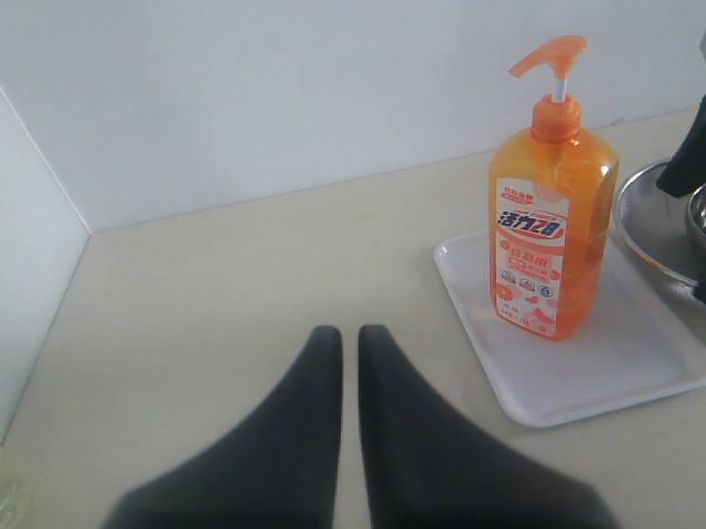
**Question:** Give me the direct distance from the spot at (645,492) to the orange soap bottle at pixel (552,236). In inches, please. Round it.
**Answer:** 8 in

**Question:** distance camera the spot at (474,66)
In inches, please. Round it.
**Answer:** 28 in

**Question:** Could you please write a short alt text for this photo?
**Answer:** An orange pump bottle stands on a pale tray on a light tabletop.

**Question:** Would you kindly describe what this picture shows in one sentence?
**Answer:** A robot or hand-held gripper's dark fingers reach into view over a light-coloured table, where an orange pump bottle with a Chinese label sits on a pale tray beside a round metal container.

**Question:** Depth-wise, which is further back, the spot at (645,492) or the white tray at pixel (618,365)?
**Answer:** the white tray at pixel (618,365)

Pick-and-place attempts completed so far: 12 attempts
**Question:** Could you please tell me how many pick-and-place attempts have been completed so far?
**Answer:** So far, 12 attempts have been completed.

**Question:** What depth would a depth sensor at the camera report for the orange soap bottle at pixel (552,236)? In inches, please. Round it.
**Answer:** 18 in

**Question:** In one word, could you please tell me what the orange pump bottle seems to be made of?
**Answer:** Plastic

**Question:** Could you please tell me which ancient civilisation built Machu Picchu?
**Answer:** The Inca civilisation

